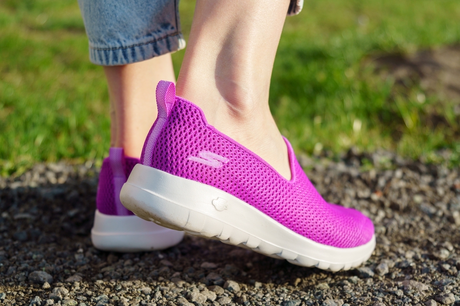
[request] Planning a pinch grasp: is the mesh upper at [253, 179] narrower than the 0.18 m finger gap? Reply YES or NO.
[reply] YES.
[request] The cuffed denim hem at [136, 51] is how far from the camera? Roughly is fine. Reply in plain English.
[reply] 0.72 m from the camera.
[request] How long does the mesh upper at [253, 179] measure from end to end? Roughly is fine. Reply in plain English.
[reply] Estimated 0.25 m.
